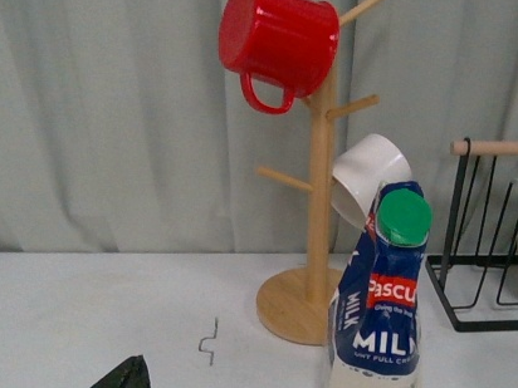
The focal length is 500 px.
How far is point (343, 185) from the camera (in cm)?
46.1
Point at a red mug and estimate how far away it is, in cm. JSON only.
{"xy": [278, 35], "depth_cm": 35.6}
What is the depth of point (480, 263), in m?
0.625
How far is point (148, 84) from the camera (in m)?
0.499
